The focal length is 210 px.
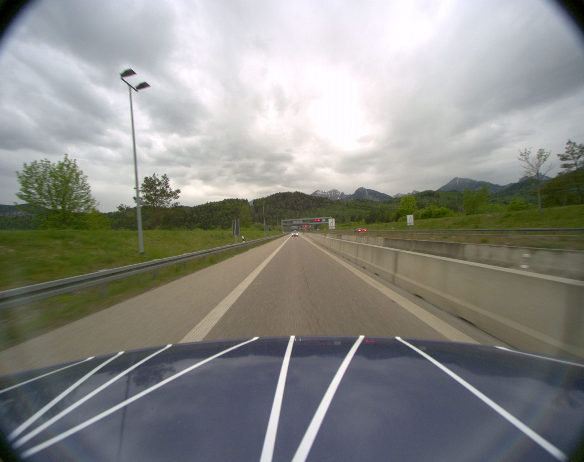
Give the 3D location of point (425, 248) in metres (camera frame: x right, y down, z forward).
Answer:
(6.64, 0.76, 10.31)

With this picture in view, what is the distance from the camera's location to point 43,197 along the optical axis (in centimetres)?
1634

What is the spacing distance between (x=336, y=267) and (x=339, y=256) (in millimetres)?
3147

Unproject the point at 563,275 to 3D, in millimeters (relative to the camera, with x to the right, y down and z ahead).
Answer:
(6549, 1013, 4970)

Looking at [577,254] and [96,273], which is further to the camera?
[96,273]

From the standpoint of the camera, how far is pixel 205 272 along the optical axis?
8.93 metres

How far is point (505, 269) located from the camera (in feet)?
20.7

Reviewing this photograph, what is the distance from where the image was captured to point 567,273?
4923 millimetres

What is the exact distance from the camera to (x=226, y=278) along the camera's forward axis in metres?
7.61

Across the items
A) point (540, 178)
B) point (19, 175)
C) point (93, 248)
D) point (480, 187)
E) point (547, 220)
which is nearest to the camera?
point (93, 248)

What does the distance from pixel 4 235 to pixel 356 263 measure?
16666mm

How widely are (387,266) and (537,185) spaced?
31.5 m

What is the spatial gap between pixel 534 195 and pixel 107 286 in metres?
45.2

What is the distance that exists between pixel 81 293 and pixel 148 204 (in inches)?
873

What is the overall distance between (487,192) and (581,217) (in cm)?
1916

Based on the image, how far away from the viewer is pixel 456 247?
834 centimetres

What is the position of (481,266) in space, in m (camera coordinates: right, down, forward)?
(6.56, 1.15, 7.14)

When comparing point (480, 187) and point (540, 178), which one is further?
point (480, 187)

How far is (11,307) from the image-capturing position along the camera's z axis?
11.2 feet

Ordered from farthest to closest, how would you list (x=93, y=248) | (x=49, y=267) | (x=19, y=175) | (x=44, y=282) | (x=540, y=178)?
1. (x=540, y=178)
2. (x=19, y=175)
3. (x=93, y=248)
4. (x=49, y=267)
5. (x=44, y=282)

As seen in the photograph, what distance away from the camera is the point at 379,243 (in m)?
15.9

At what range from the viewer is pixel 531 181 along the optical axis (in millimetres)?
24411

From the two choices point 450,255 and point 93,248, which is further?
point 93,248
